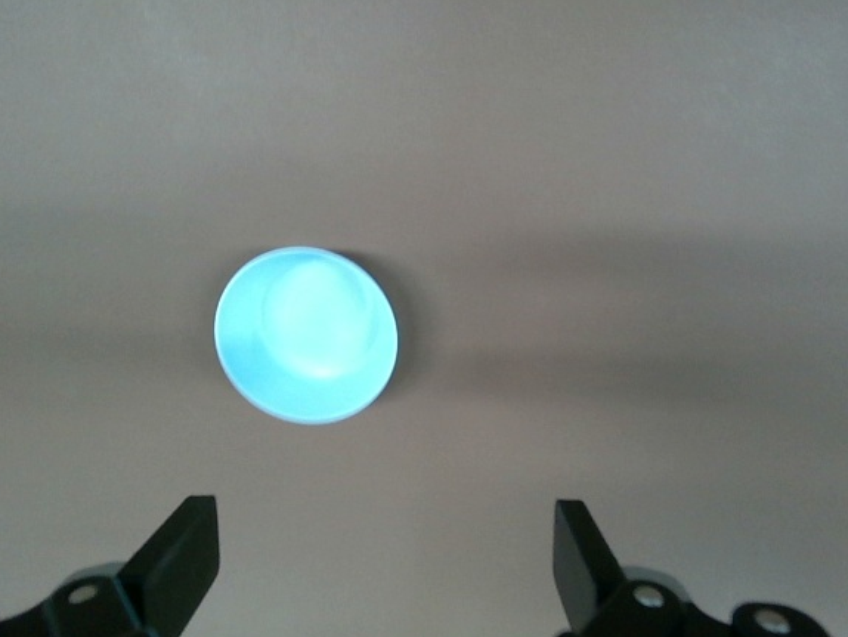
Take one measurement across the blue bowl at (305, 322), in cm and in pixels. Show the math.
True size: about 12.1 cm
Opposite edges: (214, 335), (396, 335)
Apparent size = 396 - 214 = 182 px
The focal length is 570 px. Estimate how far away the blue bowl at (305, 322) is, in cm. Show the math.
Depth = focal length * true size / apparent size = 570 * 12.1 / 182 = 37.9 cm
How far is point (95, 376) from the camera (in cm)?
42.7
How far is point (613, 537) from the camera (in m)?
0.45
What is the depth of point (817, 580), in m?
0.46
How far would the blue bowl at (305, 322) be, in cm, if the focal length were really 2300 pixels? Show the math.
Depth = focal length * true size / apparent size = 2300 * 12.1 / 182 = 152.9 cm
